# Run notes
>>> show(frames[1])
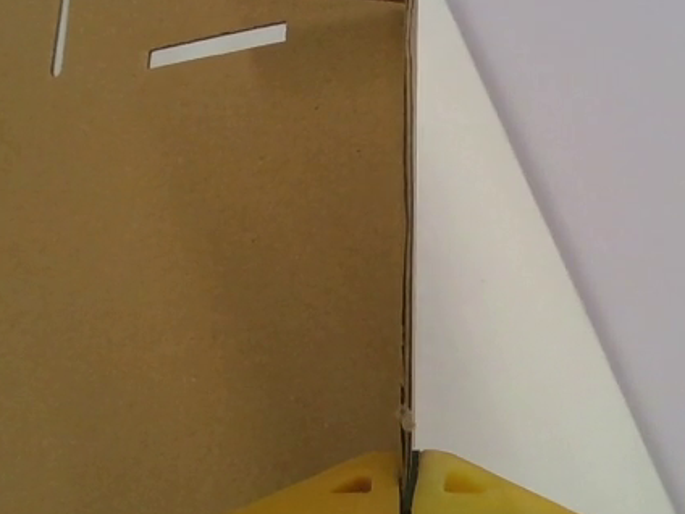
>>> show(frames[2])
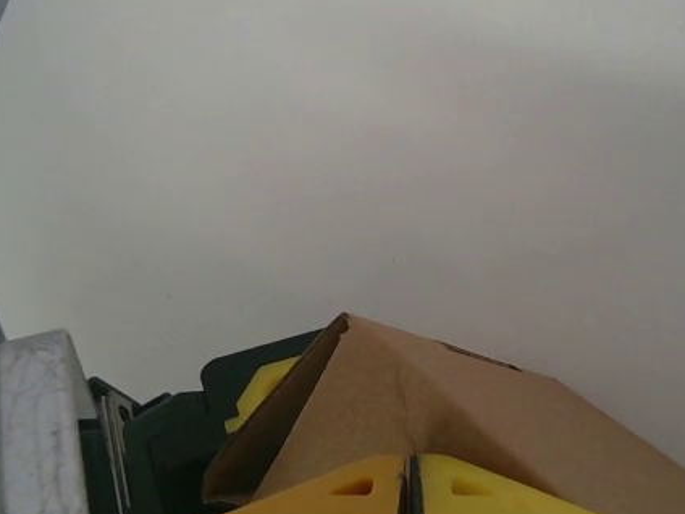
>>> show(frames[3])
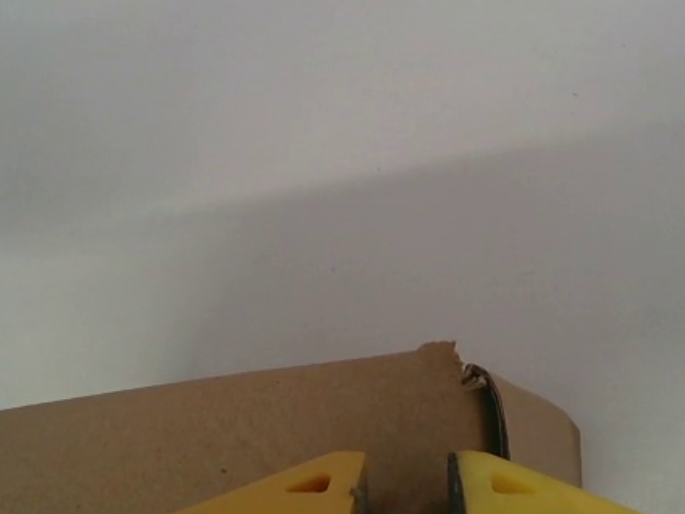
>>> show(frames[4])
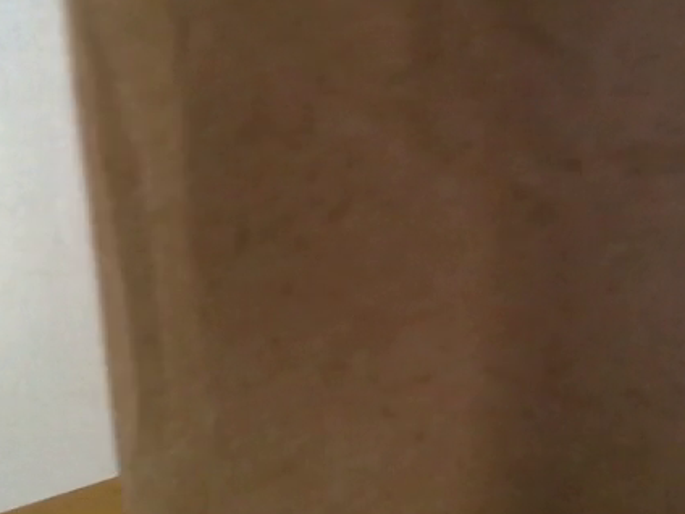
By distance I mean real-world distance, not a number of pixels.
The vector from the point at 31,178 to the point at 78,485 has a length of 0.068m.
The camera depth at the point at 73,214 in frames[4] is 0.133m.
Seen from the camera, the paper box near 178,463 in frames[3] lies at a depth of 0.116m.
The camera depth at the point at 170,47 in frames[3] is 0.290m.
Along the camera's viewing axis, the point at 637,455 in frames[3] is 0.172m out.
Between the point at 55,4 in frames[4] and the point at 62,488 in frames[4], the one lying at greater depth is the point at 62,488 in frames[4].
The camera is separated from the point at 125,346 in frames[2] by 0.325m.
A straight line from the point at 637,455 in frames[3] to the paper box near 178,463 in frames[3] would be 0.128m long.
